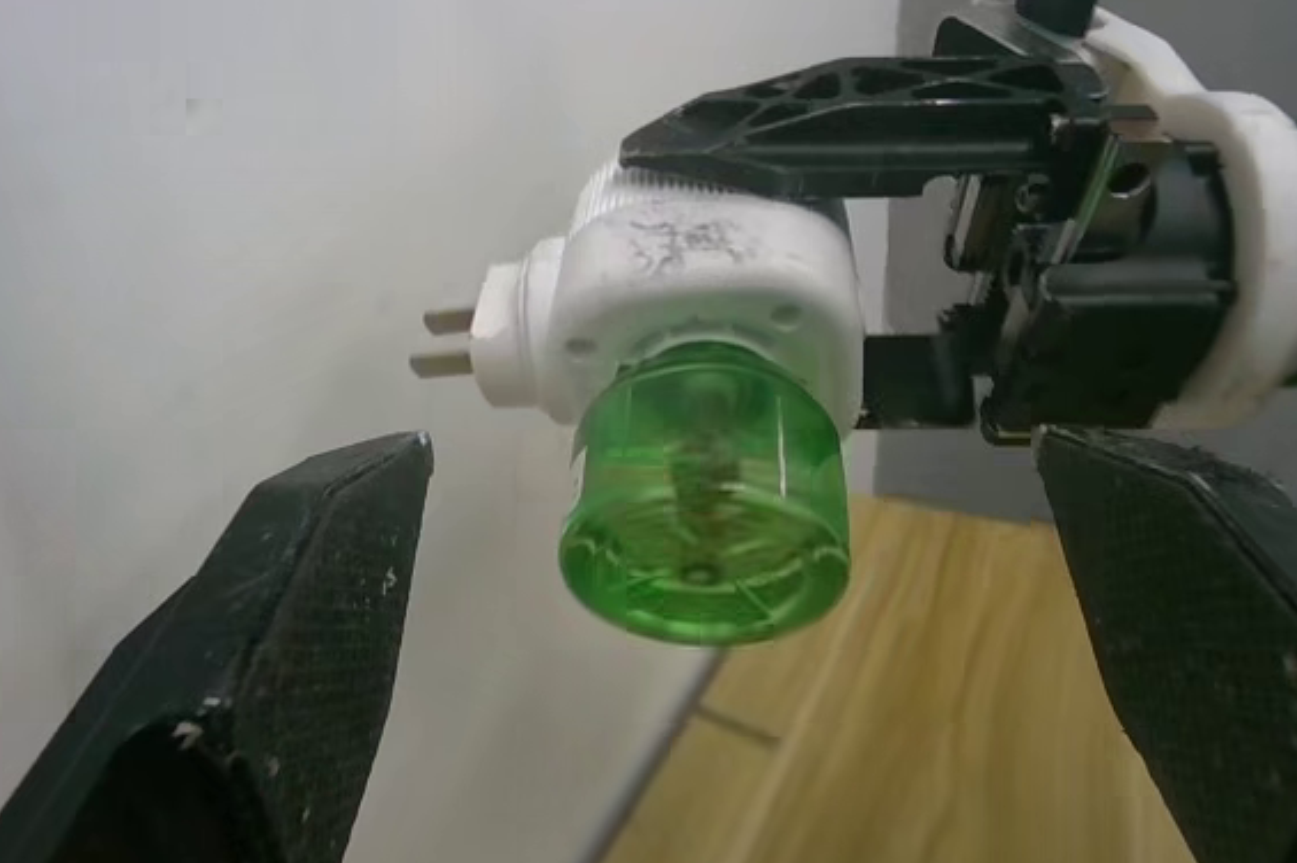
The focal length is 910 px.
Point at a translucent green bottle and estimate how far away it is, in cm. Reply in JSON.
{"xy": [712, 494], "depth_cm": 10.6}
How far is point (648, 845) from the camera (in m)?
0.379
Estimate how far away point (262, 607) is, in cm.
6.5
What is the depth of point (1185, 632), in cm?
7.4
